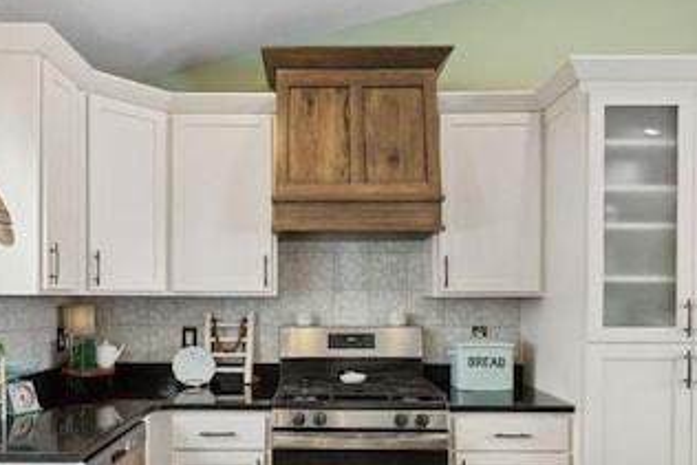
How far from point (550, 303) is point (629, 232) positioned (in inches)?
19.7

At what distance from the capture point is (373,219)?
117 inches

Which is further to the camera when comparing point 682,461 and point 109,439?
point 682,461

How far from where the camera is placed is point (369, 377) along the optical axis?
132 inches

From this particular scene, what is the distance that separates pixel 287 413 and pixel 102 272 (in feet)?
3.44

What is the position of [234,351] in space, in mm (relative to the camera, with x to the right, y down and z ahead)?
(-600, 630, 3370)

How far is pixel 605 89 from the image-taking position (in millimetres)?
2918

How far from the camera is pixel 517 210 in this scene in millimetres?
3286

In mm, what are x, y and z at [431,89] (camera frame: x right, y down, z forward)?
(365, -635, 3093)

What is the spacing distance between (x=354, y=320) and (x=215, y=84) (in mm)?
1481

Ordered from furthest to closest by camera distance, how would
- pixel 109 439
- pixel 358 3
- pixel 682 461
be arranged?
pixel 358 3 → pixel 682 461 → pixel 109 439

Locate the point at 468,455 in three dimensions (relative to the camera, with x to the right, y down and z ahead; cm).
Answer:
(53, 99, 284)

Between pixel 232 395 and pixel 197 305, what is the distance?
0.64 meters

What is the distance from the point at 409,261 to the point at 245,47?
1424 mm

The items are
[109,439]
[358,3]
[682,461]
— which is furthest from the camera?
[358,3]

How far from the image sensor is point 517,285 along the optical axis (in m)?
3.25

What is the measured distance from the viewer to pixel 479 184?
3.29 meters

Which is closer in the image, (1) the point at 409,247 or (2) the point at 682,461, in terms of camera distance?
(2) the point at 682,461

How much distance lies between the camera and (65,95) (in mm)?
2730

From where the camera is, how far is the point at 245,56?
3.63m

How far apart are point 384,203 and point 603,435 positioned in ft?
4.45

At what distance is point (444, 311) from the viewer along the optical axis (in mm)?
3541

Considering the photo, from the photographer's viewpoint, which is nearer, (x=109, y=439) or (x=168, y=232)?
(x=109, y=439)
